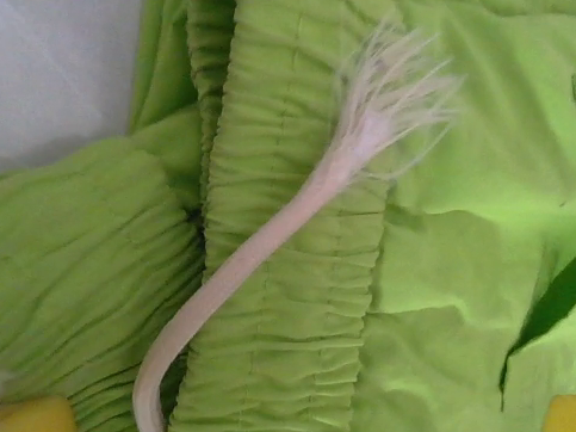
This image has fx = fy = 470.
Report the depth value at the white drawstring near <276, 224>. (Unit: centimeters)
About 9.2 centimeters
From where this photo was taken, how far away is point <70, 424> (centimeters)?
About 9.2 centimeters
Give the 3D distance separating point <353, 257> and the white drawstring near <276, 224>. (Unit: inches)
About 1.2 inches
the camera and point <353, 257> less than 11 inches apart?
Yes
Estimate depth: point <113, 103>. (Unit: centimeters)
About 10.9 centimeters
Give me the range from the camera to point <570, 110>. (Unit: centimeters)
About 16.9 centimeters
